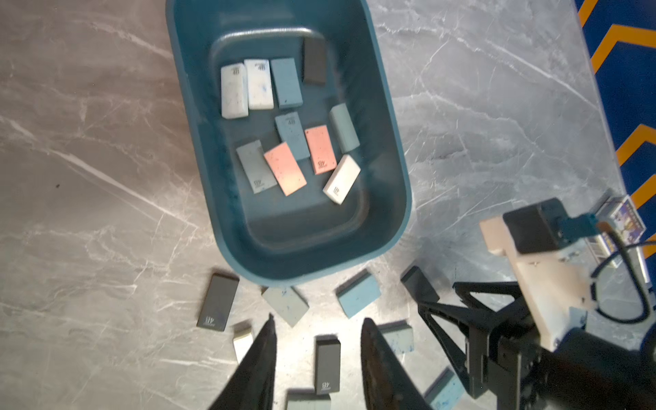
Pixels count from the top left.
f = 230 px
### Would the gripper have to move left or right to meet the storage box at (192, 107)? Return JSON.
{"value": "left"}

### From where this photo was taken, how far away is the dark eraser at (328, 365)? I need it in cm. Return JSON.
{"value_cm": 23.3}

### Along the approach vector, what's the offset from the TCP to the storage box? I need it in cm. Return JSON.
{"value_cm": 11.3}

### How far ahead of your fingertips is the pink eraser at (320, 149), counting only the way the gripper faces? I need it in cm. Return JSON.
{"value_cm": 17.7}

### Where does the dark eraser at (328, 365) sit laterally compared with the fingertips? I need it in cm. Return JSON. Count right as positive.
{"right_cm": 0.8}

